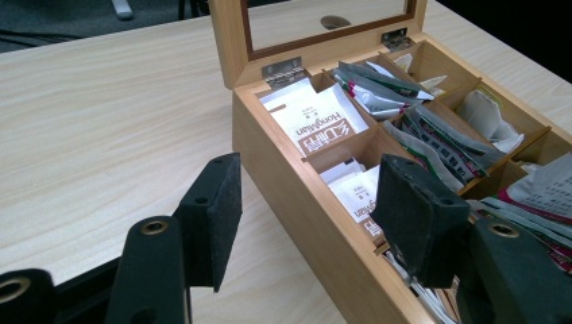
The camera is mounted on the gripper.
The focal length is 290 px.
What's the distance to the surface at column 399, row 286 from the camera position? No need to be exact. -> 15 centimetres
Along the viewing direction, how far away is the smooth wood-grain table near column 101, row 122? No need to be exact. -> 28 centimetres
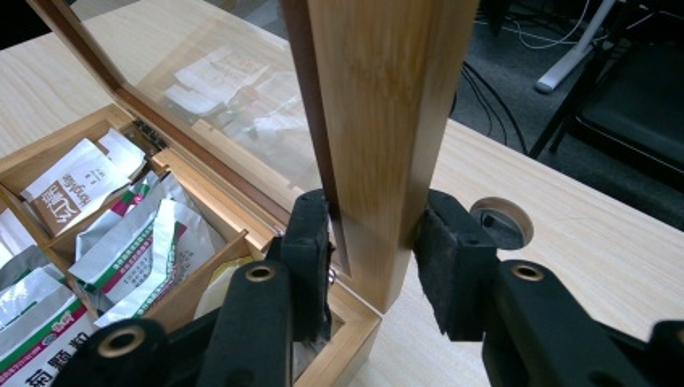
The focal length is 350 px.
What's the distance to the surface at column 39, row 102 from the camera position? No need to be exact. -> 35 centimetres
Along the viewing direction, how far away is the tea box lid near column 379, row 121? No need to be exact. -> 6 centimetres
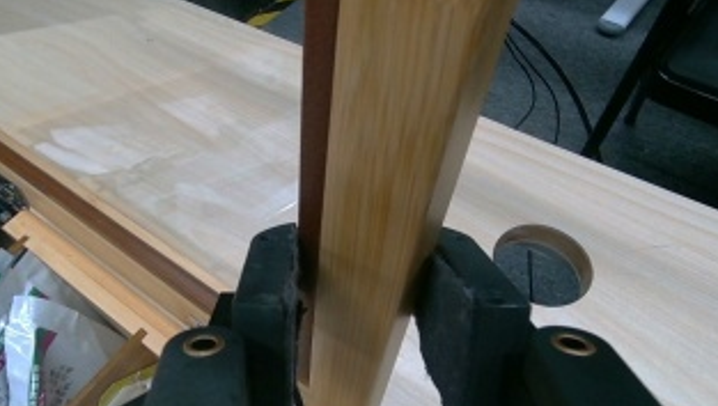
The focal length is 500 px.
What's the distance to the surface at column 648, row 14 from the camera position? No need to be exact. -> 151 centimetres
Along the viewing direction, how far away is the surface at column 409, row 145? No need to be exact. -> 7 centimetres
